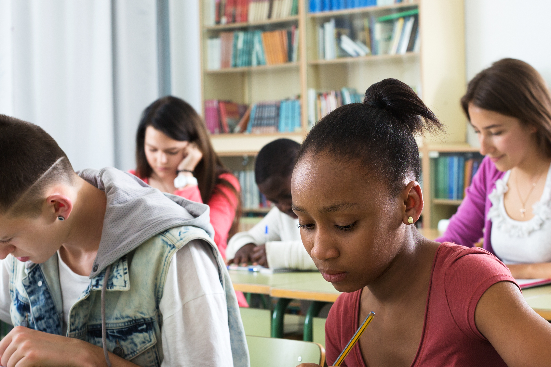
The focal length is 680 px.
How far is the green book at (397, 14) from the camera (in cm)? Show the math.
Endpoints: (376, 20), (418, 10)
Actual span ≈ 29.2 cm
Apparent span = sqrt((418 - 376)^2 + (20 - 10)^2) = 43 px
Distance from the camera = focal length * actual span / apparent span = 680 * 29.2 / 43 = 461.8 cm
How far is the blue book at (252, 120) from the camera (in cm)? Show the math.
Endpoints: (256, 103), (248, 133)
Actual span ≈ 23.9 cm
Apparent span = sqrt((256 - 248)^2 + (133 - 103)^2) = 31 px
Distance from the camera = focal length * actual span / apparent span = 680 * 23.9 / 31 = 524.3 cm
